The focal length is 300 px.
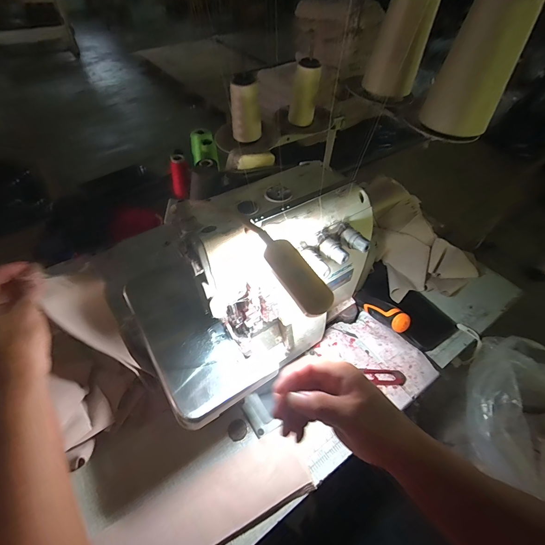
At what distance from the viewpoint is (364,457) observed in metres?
0.273

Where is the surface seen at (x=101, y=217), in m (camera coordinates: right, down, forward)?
(-0.618, -0.199, 1.057)

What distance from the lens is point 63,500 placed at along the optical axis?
227 mm

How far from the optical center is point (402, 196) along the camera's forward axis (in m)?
0.548

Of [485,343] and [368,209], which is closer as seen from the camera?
[368,209]

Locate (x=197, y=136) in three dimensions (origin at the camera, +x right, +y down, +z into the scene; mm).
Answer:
(-256, -467, 1001)

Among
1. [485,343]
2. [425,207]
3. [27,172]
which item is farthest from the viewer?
[425,207]

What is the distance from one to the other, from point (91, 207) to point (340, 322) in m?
0.967

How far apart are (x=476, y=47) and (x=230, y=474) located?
0.617m

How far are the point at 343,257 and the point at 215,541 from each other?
0.326 metres

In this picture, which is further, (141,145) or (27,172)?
(141,145)

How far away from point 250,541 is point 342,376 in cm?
22.3

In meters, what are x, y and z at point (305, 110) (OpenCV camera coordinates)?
(0.066, -0.327, 0.600)

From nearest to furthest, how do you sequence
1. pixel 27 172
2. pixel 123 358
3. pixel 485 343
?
pixel 123 358
pixel 485 343
pixel 27 172

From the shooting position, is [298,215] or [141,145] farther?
[141,145]

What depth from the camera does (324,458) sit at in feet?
1.254

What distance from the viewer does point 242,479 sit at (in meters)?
0.359

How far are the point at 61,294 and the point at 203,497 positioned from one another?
274 millimetres

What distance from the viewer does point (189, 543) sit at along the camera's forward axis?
1.042 feet

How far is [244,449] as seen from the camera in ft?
1.245

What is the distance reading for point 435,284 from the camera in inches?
21.63

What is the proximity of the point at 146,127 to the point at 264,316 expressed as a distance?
2575mm

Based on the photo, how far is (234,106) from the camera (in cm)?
51.4
